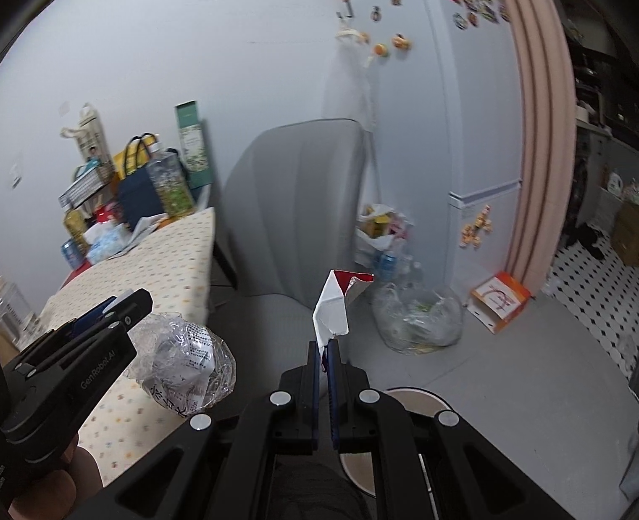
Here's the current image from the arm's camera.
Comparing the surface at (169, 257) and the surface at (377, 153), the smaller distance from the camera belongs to the surface at (169, 257).
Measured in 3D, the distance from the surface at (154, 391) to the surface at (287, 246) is 54 centimetres.
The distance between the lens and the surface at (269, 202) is 64 centimetres.
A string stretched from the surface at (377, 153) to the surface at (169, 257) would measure 99 centimetres.
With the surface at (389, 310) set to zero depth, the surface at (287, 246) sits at -28 centimetres.
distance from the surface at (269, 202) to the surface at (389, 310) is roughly 59 centimetres
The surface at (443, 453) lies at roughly 5 centimetres from the camera.
